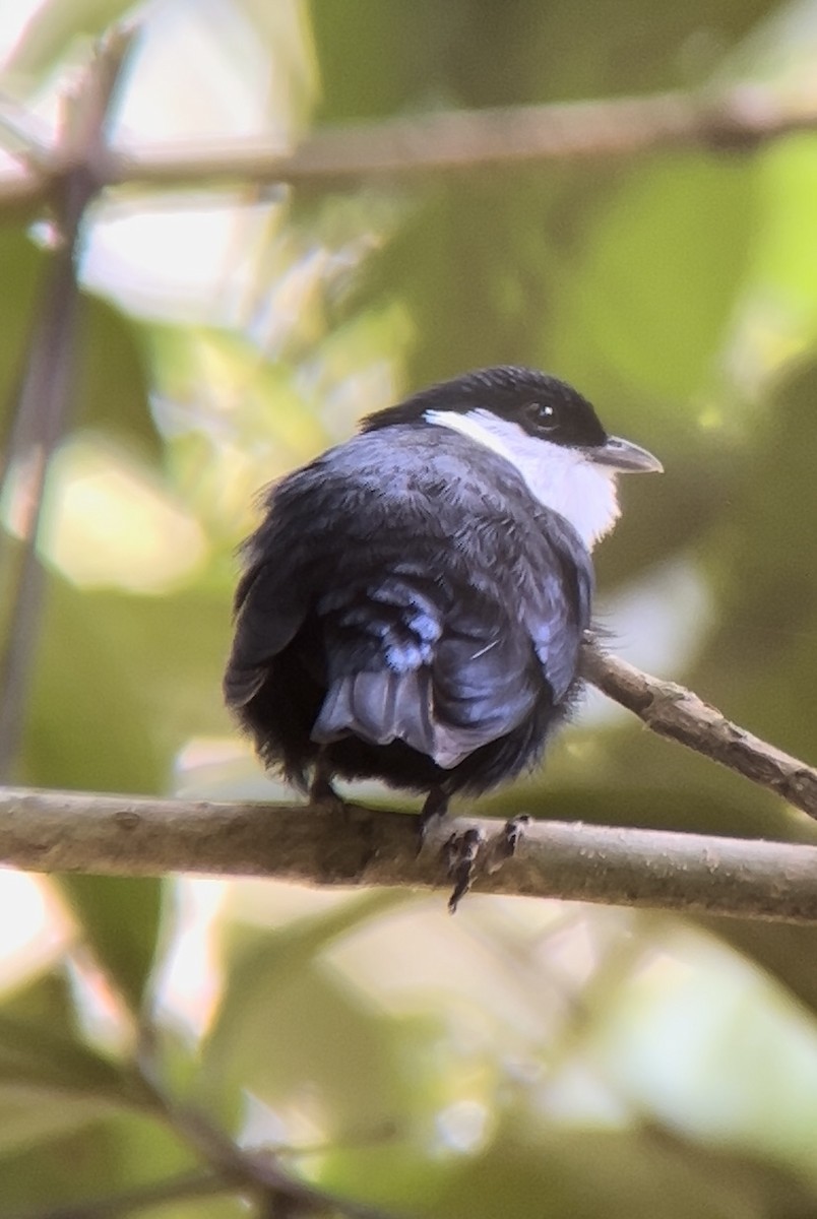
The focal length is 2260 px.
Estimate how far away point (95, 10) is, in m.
0.39
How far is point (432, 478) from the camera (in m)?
0.31
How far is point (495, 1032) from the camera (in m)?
0.40
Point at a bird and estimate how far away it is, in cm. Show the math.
Position in the image: (428, 591)
Edges: (293, 781), (571, 386)
Size in the image = √((571 - 293)² + (781 - 386)²) = 483 px
Physical size ≈ 6.5 cm
Depth = focal length × physical size / size in the image = 2260 × 6.5 / 483 = 30.4 cm
